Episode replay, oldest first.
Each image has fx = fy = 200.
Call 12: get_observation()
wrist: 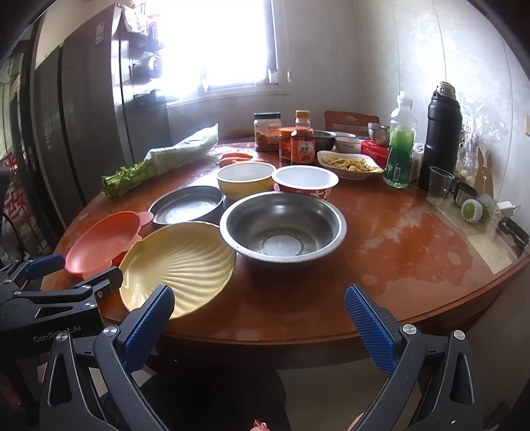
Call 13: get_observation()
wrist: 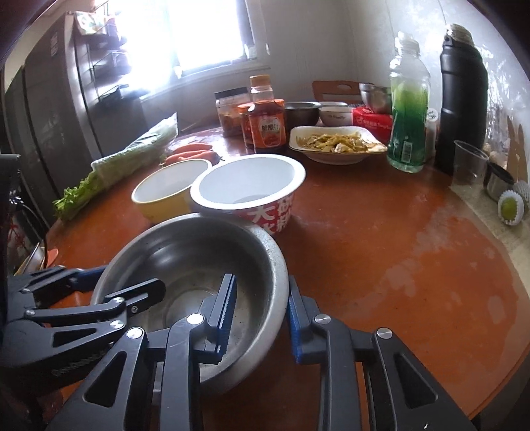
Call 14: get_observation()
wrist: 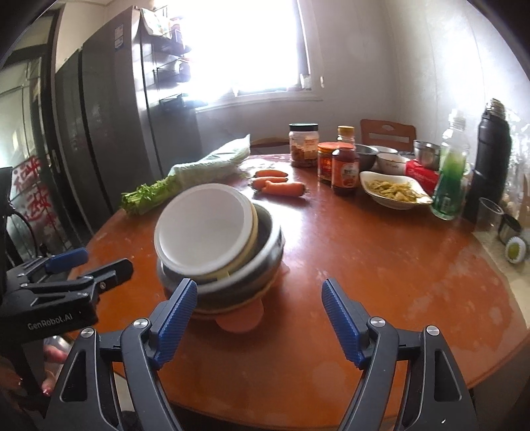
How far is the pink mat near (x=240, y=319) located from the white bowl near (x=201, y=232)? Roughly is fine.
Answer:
4 in.
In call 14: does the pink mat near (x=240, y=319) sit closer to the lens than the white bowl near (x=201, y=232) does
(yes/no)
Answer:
Yes.
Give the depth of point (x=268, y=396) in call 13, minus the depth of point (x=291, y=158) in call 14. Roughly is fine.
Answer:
-22 in.
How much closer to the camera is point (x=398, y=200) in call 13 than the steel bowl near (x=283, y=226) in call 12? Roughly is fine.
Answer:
3 in.
